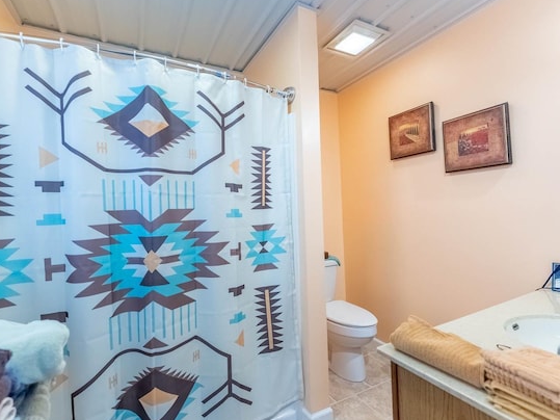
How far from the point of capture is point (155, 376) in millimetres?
1131

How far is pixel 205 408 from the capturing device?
125 cm

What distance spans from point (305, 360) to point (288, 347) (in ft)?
0.40

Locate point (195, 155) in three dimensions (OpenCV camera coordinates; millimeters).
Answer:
(-413, -265, 1253)

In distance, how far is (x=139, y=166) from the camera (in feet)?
3.68

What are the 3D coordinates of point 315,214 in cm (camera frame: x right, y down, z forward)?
(20, 3, 153)

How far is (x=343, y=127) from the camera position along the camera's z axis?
2.54m

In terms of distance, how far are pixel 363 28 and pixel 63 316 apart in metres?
2.19

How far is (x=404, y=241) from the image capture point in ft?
6.80

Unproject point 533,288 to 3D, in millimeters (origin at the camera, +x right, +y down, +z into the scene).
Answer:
(1298, 403, 1473)

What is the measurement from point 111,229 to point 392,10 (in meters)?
1.91

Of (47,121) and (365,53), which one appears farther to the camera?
(365,53)

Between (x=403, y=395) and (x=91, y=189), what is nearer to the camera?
(x=403, y=395)

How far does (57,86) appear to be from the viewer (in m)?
0.99

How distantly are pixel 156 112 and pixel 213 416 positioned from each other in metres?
1.46

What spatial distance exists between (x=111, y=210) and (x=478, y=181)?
1.99 meters

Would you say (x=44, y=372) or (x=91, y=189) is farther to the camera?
(x=91, y=189)

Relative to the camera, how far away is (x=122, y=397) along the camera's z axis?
3.53 feet

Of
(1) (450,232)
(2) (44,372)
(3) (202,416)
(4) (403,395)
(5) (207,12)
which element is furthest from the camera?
(1) (450,232)

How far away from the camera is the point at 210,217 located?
4.22 feet

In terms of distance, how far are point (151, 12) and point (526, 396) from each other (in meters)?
2.15

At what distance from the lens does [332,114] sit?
2.57m

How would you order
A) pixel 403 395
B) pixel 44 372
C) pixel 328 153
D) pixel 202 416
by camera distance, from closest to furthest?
pixel 44 372 → pixel 403 395 → pixel 202 416 → pixel 328 153
